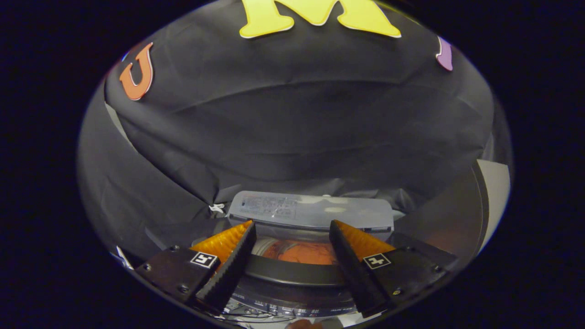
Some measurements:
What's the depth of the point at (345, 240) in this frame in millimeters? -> 105 millimetres
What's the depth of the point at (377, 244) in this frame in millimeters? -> 90 millimetres
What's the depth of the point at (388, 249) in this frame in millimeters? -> 78 millimetres
